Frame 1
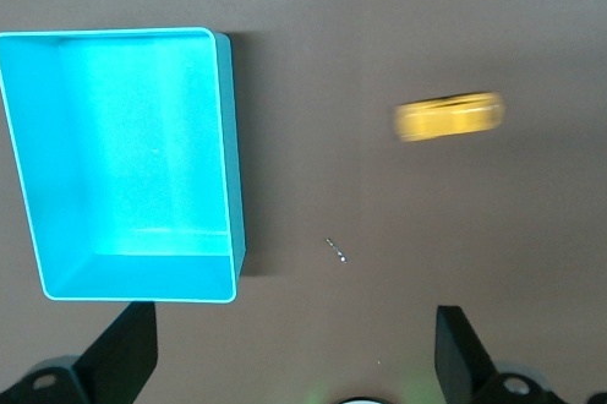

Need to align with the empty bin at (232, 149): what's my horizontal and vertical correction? I'd say 98 mm left and 33 mm up.
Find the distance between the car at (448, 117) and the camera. The depth is 551 mm.
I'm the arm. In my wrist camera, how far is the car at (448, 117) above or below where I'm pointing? Approximately 70 mm up.
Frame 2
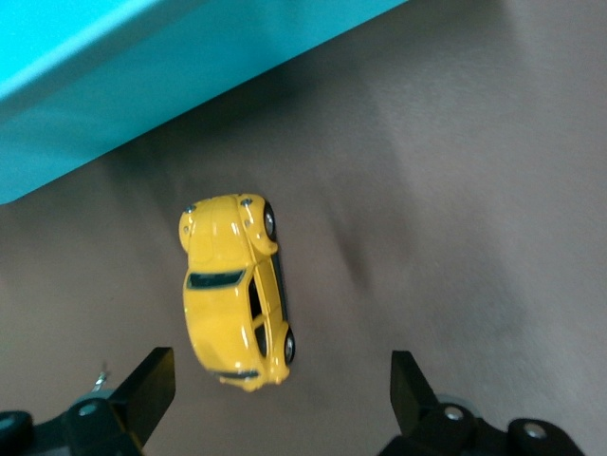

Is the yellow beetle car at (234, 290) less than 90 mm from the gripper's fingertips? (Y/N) Y.
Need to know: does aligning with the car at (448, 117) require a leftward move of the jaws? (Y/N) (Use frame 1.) N.
